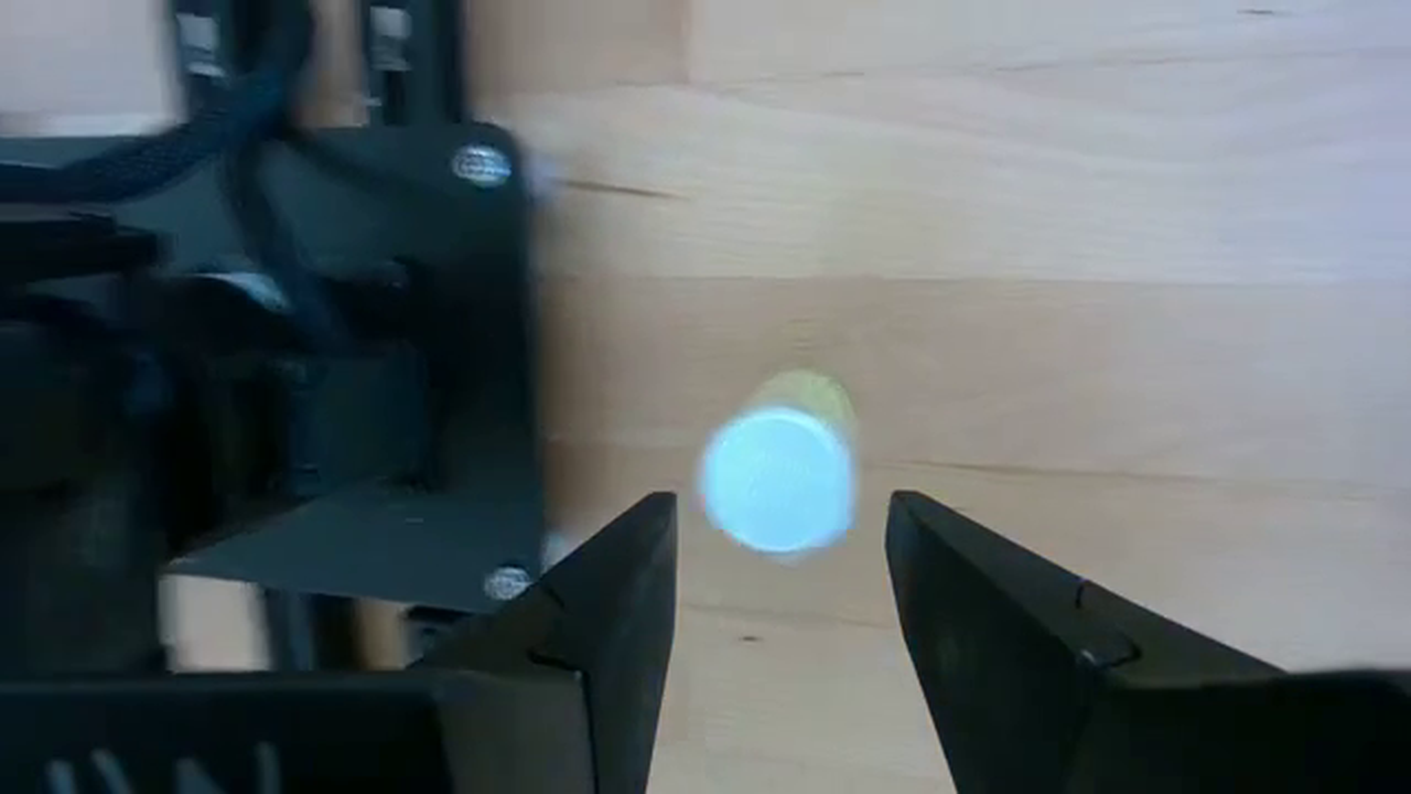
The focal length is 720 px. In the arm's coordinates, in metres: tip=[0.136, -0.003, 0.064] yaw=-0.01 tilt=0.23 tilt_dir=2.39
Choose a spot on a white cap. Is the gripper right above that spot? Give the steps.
White cap: at (777, 462)
Where the gripper would land: (787, 487)
Gap right in the picture ≈ -0.002 m
Gap up in the picture ≈ 0.004 m
Picture right, in the arm's axes = (cos(yaw), sin(yaw)) = (cos(-0.01), sin(-0.01)) = (1.000, -0.010)
Picture up, in the arm's axes = (-sin(yaw), cos(yaw)) = (0.010, 1.000)
Move = gap right × picture right + gap up × picture up = -0.002 × (1.000, -0.010) + 0.004 × (0.010, 1.000) = (-0.002, 0.004) m
New position = tip + move = (0.136, -0.003) + (-0.002, 0.004) = (0.134, 0.001) m
Distance to move = √((-0.002)² + 0.004²) = 0.004 m
Lined up (within 0.02 m)? 0.004 < 0.02, so yes
